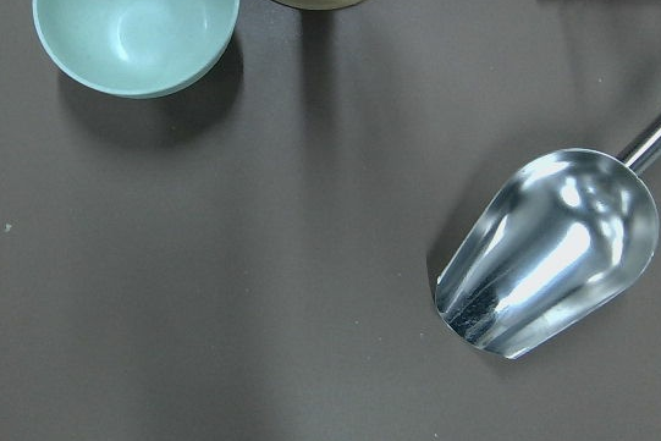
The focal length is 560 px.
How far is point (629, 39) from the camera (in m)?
0.42
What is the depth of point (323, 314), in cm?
38.5
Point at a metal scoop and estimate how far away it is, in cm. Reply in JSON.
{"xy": [567, 236], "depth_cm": 37.1}
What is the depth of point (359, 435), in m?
0.37
